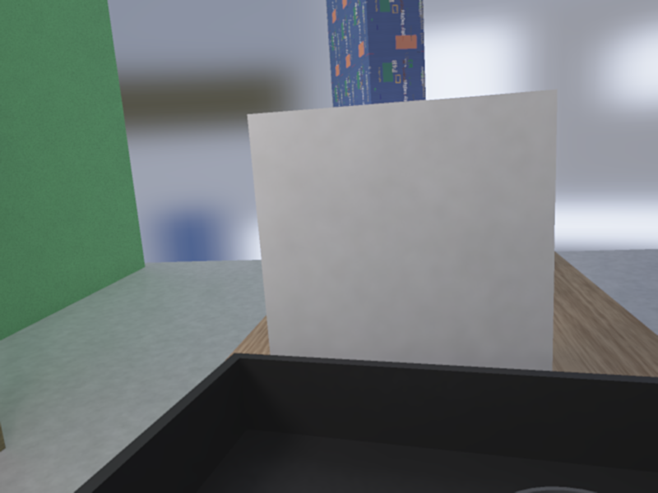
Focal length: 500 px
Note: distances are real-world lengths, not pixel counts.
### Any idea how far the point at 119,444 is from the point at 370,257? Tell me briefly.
About 177 cm apart.

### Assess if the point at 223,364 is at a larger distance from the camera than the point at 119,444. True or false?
False.

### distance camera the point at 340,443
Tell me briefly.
Depth: 44 cm.

